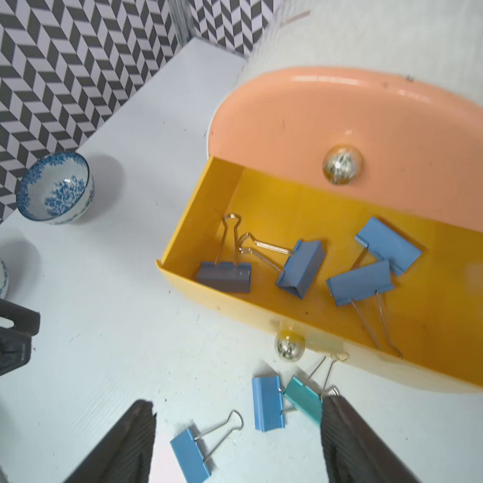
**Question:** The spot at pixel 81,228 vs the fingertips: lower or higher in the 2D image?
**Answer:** higher

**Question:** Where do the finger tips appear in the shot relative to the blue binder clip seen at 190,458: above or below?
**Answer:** above

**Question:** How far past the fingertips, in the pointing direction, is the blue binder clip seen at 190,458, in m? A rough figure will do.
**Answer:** 0.11

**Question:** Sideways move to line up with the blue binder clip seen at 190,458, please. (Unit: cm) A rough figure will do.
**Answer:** left by 3

